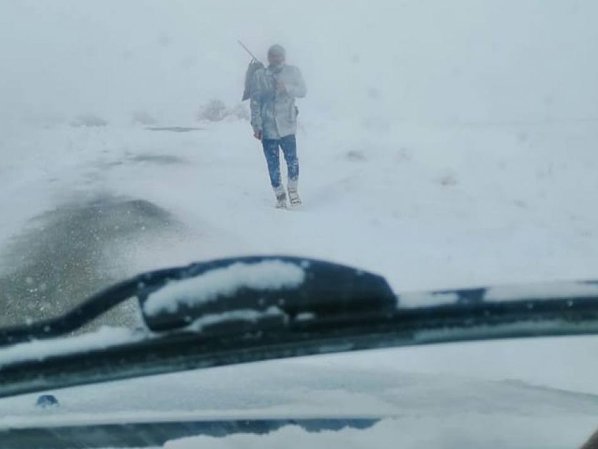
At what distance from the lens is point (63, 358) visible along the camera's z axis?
1.92m

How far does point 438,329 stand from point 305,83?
6.24m

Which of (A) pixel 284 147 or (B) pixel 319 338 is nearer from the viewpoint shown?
(B) pixel 319 338

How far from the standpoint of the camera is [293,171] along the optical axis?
8.45m

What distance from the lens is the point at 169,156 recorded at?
13065 mm

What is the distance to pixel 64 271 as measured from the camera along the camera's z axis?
20.5ft

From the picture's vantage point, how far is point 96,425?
2.24 metres

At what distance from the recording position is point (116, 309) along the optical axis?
199 inches

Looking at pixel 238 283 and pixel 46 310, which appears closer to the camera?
pixel 238 283

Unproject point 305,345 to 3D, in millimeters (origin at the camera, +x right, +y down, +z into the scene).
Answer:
(17, 310, 1998)

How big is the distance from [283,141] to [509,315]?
20.7 feet

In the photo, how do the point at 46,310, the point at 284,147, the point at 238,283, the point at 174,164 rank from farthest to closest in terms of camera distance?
the point at 174,164 → the point at 284,147 → the point at 46,310 → the point at 238,283

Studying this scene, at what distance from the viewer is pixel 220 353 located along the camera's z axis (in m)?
1.97

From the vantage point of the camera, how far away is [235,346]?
6.45 feet

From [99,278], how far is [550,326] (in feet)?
14.9

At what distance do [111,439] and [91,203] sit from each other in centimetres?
724

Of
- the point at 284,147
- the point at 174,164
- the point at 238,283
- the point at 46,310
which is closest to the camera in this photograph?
the point at 238,283

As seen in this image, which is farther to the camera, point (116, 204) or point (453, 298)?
point (116, 204)

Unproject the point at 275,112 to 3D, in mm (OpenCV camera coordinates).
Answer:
(-239, -1141, 7907)

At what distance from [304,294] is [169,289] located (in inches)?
13.3

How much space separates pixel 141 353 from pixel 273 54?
6.07m

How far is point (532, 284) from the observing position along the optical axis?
2.06 m

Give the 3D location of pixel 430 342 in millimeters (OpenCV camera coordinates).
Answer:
(337, 303, 2010)
